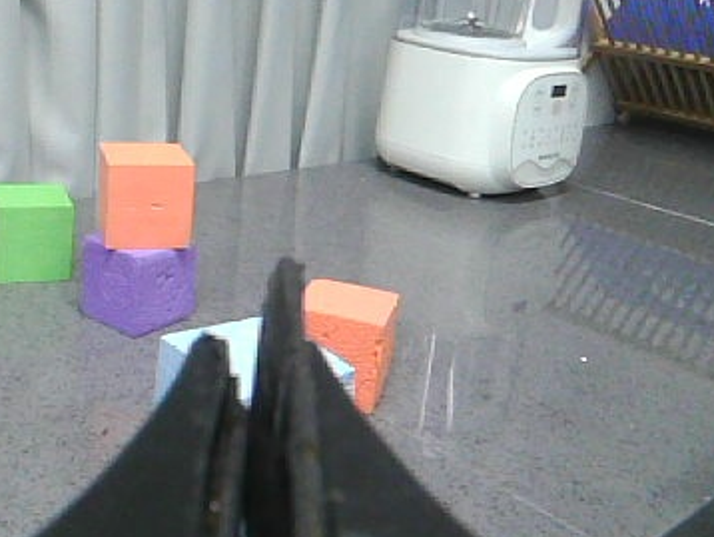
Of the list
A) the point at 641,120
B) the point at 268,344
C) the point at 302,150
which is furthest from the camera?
the point at 641,120

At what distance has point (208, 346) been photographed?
119 millimetres

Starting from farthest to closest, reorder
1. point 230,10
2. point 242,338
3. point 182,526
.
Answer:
point 230,10, point 242,338, point 182,526

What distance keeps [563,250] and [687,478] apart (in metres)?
0.416

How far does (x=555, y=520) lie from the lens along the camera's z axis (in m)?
0.549

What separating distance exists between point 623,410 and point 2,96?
0.580m

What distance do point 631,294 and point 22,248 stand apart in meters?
0.529

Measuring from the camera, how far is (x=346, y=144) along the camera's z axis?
4.121ft

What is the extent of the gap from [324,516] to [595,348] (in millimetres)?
721

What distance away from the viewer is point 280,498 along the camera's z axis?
0.096 metres

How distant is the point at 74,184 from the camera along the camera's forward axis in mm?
951

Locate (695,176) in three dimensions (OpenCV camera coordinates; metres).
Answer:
(0.462, -0.129, 1.395)

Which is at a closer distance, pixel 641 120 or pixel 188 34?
pixel 188 34

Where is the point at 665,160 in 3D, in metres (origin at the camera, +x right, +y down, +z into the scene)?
(0.447, -0.159, 1.474)

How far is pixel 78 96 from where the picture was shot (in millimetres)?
916

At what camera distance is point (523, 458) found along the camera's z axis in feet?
1.985

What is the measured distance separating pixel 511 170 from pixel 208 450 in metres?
1.055

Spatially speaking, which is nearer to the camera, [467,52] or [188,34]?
[188,34]

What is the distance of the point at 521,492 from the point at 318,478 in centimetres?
50.3

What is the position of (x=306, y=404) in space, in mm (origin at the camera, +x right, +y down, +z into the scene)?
(-5, 14, 101)

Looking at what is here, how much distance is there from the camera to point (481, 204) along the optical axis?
112.8cm

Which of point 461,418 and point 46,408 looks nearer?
point 46,408

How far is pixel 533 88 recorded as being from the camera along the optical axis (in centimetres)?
109.6
